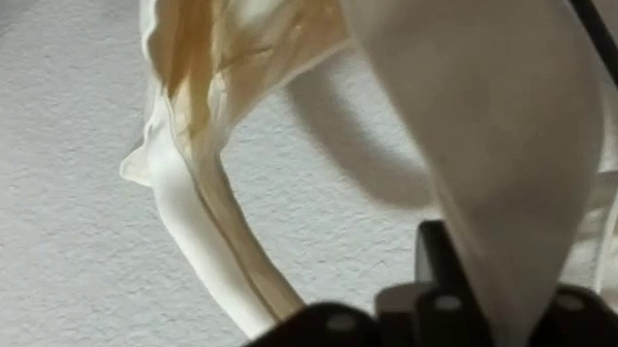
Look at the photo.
**What is the direct line distance between the point at (311, 216) and the point at (374, 204) (centimetres)? Leave out the unit.**
5.1

**Range to the point at (311, 216) (centimetres)? Leave out the unit.**
59.8

**Camera distance of the point at (348, 315) (centimetres)? Leave out the unit.**
11.8

